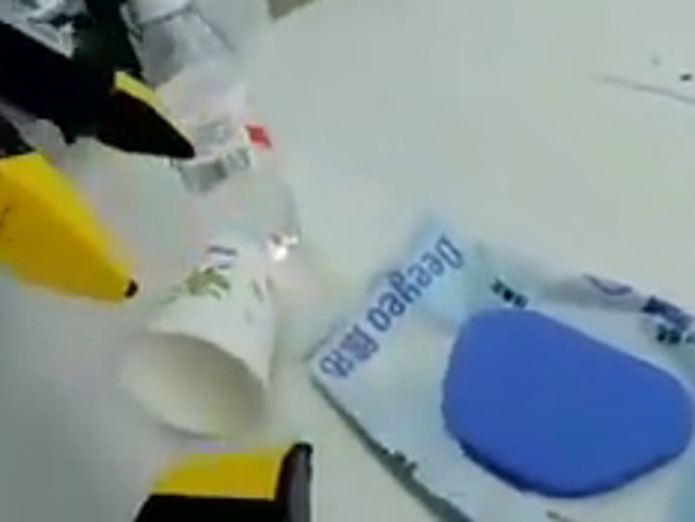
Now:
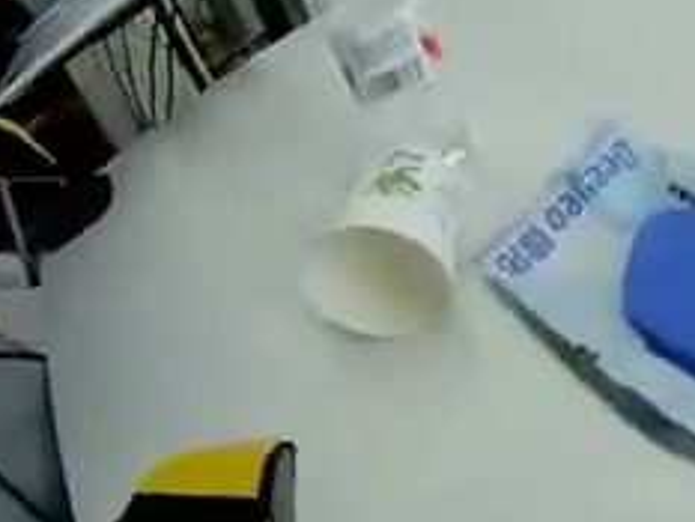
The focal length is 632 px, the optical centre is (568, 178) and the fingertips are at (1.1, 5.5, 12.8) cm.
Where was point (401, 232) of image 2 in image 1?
[205, 337]
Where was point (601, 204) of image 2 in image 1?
[423, 304]
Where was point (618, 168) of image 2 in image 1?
[442, 266]
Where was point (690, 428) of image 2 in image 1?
out of view
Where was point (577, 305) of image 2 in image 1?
[396, 411]
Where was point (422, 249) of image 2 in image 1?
[228, 354]
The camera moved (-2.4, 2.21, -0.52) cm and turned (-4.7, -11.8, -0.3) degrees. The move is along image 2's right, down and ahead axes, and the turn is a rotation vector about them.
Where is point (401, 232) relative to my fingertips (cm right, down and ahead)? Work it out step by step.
Match in image 1: (205, 337)
Lens distortion: too large to triangulate
Depth by eye ~ 25.0 cm
Right of the camera ~ -6.8 cm
Down from the camera ~ 2.2 cm
Offset = (right, down, depth) - fingertips = (-6.8, 2.2, 25.0) - (1.1, 5.5, 12.8) = (-7.9, -3.3, 12.2) cm
Between the fingers? no
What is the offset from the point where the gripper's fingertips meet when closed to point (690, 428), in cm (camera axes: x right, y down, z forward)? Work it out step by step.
Match in image 1: out of view, so can't triangulate
Depth by eye ~ 20.3 cm
Right of the camera ~ 4.2 cm
Down from the camera ~ 8.6 cm
Offset = (right, down, depth) - fingertips = (4.2, 8.6, 20.3) - (1.1, 5.5, 12.8) = (3.1, 3.1, 7.5) cm
Between the fingers? no
